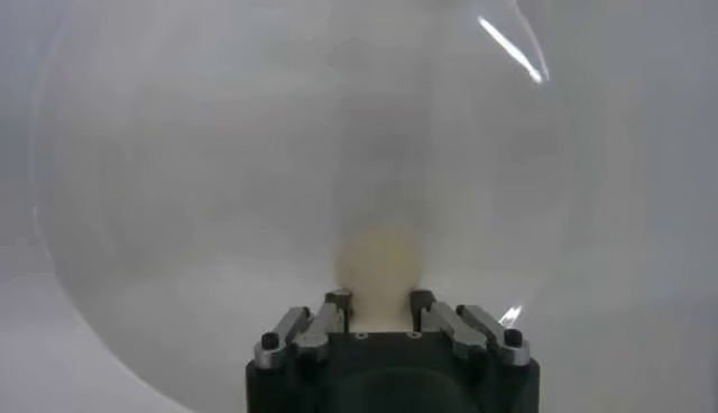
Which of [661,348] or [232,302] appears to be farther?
[661,348]

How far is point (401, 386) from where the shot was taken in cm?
12.9

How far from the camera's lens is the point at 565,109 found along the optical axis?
27.3cm

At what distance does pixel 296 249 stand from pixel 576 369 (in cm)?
25.0

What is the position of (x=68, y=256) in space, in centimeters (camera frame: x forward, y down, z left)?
(19.5, 2.3, 15.6)

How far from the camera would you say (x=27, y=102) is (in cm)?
19.8

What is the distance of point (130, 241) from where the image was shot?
0.668 feet

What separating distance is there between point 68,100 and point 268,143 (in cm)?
10.2

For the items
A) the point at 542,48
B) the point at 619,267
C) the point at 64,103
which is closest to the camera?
the point at 64,103

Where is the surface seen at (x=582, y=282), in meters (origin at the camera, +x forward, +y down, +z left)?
(0.291, 0.055, -0.175)

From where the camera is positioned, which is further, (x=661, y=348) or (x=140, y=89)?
(x=661, y=348)

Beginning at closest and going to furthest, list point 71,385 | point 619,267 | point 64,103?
point 64,103 < point 71,385 < point 619,267

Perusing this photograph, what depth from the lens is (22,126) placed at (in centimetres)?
19.8

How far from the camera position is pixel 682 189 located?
0.309 metres

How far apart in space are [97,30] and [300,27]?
0.106m

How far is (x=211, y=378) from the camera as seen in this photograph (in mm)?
224

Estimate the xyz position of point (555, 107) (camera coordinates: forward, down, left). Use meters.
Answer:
(0.269, -0.078, -0.142)

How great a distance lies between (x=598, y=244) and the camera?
292mm

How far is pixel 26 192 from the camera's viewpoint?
0.201m

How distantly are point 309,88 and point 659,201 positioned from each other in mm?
297

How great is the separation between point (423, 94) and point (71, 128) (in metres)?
0.203

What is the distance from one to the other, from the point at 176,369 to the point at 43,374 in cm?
7.2

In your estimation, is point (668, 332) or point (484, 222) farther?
point (668, 332)
